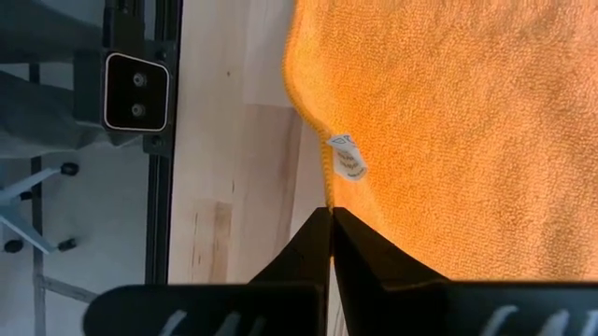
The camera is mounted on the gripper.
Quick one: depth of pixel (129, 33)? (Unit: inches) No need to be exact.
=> 7 in.
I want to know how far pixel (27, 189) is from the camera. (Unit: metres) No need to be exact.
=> 1.47 m.
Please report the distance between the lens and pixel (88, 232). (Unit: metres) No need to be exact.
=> 1.40 m.
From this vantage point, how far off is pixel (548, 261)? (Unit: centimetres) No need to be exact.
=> 15 cm.
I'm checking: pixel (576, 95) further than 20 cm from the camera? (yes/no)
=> No.
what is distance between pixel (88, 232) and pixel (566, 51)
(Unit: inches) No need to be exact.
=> 68 in.
